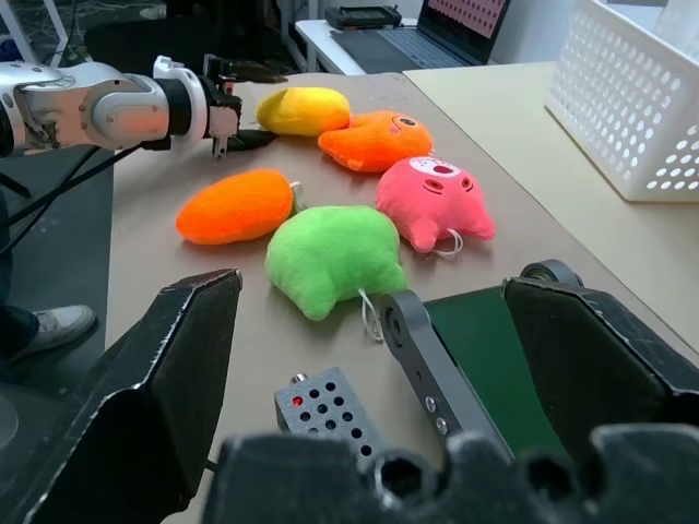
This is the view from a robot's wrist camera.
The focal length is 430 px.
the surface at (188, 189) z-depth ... 16 inches
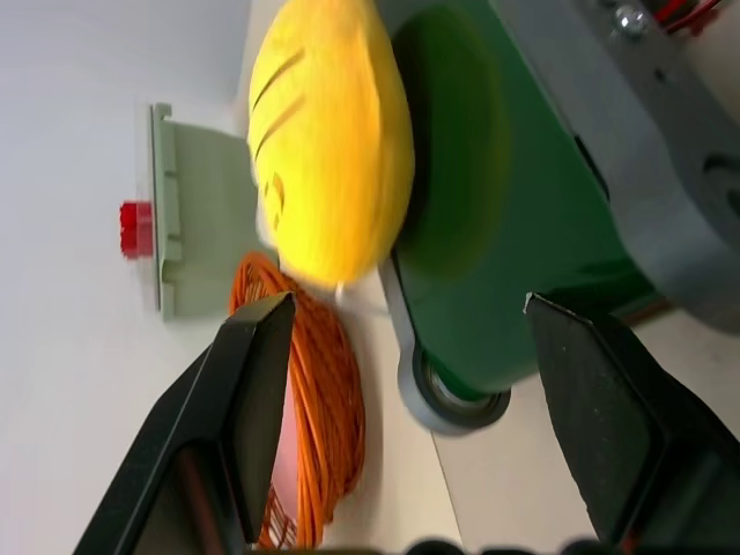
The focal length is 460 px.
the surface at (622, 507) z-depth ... 3 inches
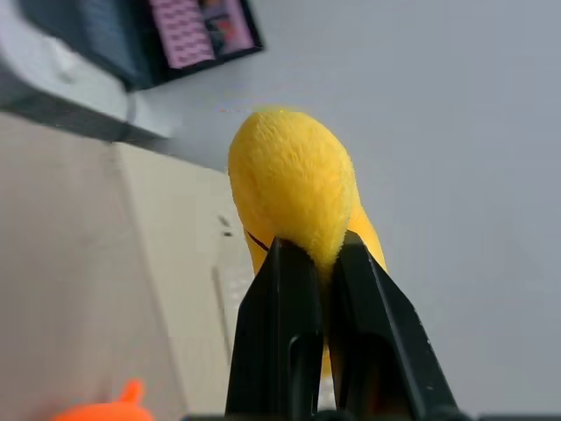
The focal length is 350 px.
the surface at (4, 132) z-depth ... 9 inches
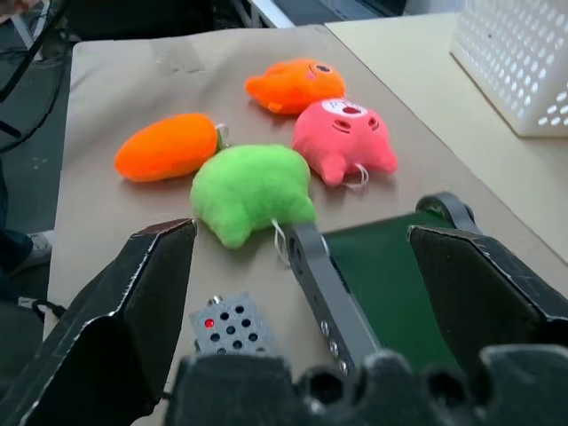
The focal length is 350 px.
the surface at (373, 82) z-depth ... 19 inches
